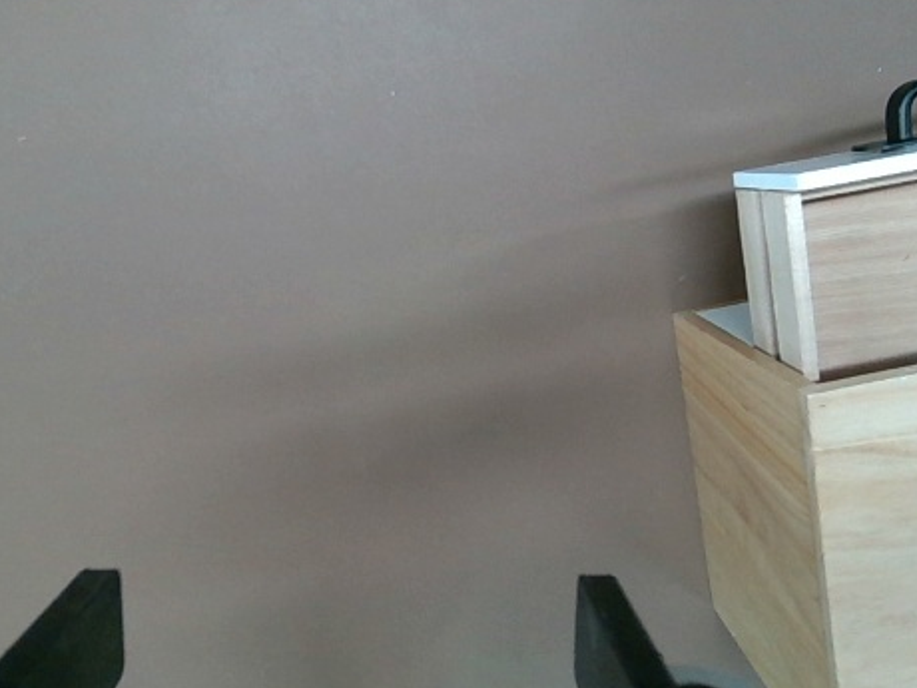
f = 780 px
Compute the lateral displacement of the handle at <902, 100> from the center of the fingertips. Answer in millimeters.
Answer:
Right by 276 mm
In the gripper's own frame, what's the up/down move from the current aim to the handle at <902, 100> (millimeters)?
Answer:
Up by 145 mm
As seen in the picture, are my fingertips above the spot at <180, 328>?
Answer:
No
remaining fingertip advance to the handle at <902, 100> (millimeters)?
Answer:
Roughly 257 mm
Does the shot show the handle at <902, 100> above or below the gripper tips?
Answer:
Above
